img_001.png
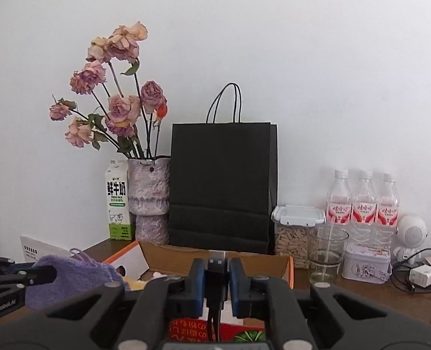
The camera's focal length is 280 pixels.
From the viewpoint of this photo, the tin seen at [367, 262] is 51 cm away.
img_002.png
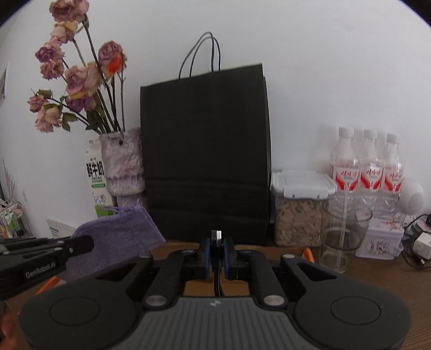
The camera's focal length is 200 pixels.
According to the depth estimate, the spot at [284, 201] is 33 cm from the camera.
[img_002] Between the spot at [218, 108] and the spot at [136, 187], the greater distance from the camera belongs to the spot at [136, 187].
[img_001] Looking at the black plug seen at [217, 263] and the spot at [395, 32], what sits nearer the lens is the black plug seen at [217, 263].
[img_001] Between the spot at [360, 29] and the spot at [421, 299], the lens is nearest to the spot at [421, 299].
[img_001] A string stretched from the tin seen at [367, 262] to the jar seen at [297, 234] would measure 17 cm.
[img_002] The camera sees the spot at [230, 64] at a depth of 37 cm.
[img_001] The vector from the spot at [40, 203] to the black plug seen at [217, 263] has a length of 123 cm.
